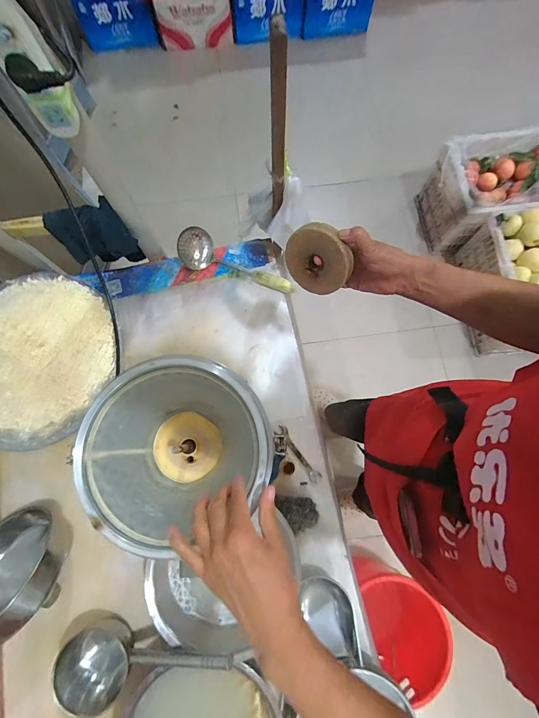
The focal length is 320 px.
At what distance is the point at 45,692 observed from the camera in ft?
2.29

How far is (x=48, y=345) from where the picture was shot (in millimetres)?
678

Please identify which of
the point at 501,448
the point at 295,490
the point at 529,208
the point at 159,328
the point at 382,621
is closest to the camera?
the point at 501,448

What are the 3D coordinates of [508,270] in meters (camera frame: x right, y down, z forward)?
(0.881, -0.328, 1.167)

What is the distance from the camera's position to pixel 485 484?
0.27 m

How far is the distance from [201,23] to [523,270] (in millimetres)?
1955

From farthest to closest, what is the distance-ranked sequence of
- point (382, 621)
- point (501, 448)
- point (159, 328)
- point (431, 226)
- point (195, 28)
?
point (195, 28), point (431, 226), point (382, 621), point (159, 328), point (501, 448)

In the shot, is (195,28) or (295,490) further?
(195,28)

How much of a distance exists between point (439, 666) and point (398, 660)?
132 mm

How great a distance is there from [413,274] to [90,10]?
2317 mm

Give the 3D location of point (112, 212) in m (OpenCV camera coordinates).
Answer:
(-0.352, -0.329, 0.710)

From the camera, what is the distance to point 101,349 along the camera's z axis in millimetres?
733

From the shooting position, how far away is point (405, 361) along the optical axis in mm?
1345

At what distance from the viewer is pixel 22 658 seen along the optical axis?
70.4 centimetres

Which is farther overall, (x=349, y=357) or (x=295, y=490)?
(x=349, y=357)

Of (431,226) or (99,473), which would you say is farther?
(431,226)

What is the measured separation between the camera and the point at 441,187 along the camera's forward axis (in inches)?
54.18

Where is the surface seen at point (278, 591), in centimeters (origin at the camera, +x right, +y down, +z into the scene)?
(0.8, 21.1, 28.7)

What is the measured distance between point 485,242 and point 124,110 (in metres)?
1.80

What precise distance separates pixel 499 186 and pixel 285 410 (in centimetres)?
150.7

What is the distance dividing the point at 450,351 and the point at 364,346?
0.38 meters

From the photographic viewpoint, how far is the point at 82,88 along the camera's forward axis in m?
1.54

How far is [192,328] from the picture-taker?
2.722 ft
